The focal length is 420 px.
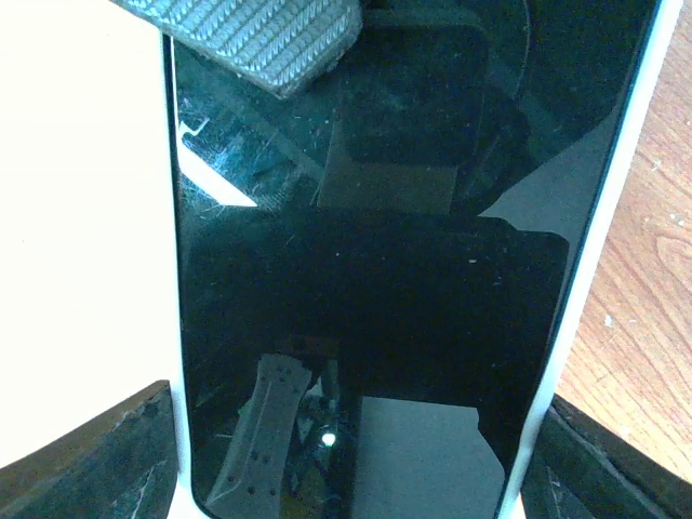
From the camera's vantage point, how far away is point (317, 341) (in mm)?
79

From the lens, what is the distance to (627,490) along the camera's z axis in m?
0.053

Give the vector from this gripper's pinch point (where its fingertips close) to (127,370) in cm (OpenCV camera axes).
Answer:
(-9.8, 1.7, 8.9)

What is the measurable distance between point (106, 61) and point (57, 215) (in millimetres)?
67

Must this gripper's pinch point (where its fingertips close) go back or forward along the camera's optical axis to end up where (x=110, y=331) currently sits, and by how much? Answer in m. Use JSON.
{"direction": "forward", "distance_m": 0.087}

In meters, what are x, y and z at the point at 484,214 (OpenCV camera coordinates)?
(0.023, -0.007, 0.070)

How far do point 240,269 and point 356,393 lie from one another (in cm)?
3.3

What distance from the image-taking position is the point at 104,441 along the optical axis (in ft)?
0.196

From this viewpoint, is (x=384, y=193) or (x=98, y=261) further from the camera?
(x=98, y=261)

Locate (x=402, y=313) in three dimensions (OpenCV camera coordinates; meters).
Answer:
(0.010, 0.010, 0.076)

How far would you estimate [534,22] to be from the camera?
0.060 m

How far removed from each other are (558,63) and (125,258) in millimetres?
173

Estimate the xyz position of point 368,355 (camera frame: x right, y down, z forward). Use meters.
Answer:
(0.004, 0.018, 0.079)

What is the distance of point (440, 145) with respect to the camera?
0.221 feet

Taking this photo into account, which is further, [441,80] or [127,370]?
[127,370]

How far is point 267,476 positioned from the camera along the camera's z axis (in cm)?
8.8

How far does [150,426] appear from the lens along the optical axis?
7.1 cm

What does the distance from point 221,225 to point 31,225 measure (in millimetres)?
155

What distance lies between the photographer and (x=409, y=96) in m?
0.065

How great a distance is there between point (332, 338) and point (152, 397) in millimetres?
34

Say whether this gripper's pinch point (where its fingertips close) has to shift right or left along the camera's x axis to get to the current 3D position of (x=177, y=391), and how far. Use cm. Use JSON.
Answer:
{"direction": "left", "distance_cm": 3.5}

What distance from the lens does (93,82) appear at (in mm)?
171

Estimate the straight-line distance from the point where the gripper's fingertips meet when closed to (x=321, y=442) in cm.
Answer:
1.3

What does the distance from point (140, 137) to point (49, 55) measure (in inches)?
1.93

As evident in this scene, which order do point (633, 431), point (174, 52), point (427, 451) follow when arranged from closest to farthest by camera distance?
1. point (174, 52)
2. point (427, 451)
3. point (633, 431)

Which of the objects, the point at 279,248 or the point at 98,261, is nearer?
the point at 279,248

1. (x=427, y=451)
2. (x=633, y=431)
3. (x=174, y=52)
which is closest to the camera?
(x=174, y=52)
